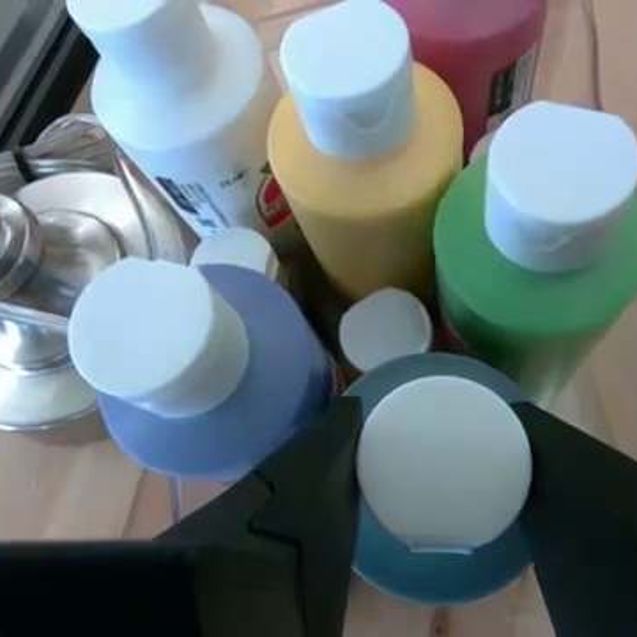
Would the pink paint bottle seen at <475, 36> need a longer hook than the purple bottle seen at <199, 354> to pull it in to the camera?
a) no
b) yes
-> b)
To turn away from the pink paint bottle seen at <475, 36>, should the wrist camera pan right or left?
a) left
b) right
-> a)
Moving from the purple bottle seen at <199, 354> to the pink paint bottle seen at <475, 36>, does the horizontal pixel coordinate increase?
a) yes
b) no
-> a)
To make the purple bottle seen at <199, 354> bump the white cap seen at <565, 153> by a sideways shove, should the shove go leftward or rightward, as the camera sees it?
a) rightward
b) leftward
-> a)
